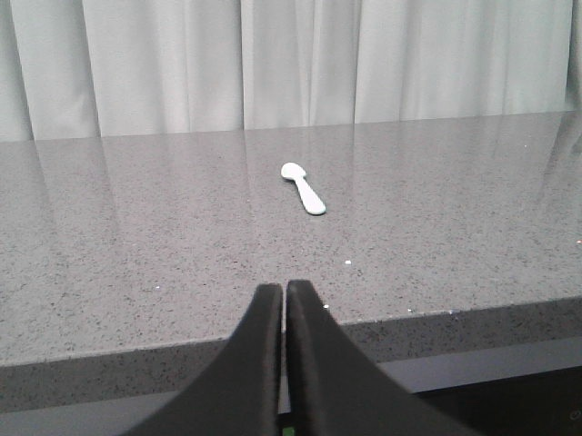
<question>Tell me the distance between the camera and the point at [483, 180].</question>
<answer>23 inches</answer>
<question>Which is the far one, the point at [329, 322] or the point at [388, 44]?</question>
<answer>the point at [388, 44]</answer>
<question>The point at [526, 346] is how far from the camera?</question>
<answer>14 inches</answer>
